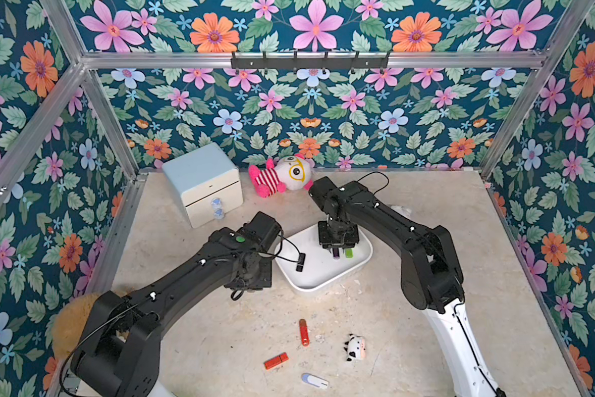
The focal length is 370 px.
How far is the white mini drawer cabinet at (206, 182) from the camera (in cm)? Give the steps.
Opposite edges: (190, 151), (223, 214)
Physical size ≈ 20.1 cm
Apparent size = √((223 - 190)² + (214 - 151)²) = 71 px
Depth = focal length · physical size / apparent size = 370 · 20.1 / 71 = 104.7 cm
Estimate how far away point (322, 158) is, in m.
1.237
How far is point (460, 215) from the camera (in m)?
1.122
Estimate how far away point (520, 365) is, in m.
0.845
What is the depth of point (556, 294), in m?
0.951
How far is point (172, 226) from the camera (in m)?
1.093
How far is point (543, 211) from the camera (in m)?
1.005
